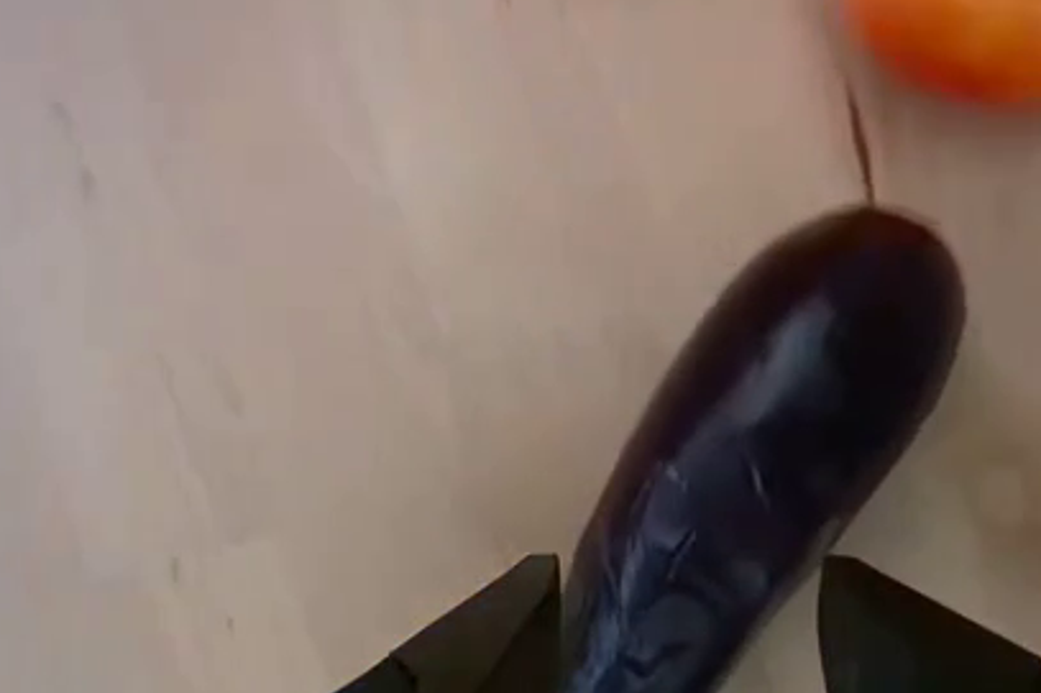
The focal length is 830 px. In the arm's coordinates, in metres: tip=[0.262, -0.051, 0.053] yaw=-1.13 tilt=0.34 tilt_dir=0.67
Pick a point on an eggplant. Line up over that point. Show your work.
Eggplant: at (755, 502)
Where the gripper would land: (696, 562)
Offset right in the picture ≈ 0.010 m
Offset up in the picture ≈ 0.010 m
Picture right, in the arm's axes = (cos(yaw), sin(yaw)) = (cos(-1.13), sin(-1.13)) = (0.427, -0.904)
Picture up, in the arm's axes = (-sin(yaw), cos(yaw)) = (0.904, 0.427)
Move = offset right × picture right + offset up × picture up = 0.010 × (0.427, -0.904) + 0.010 × (0.904, 0.427) = (0.013, -0.005) m
Goal = tip + move = (0.262, -0.051) + (0.013, -0.005) = (0.275, -0.056) m
Distance to move = √(0.013² + (-0.005)²) = 0.014 m
Lined up to begin with (within 0.02 m)? 0.014 < 0.02, so yes
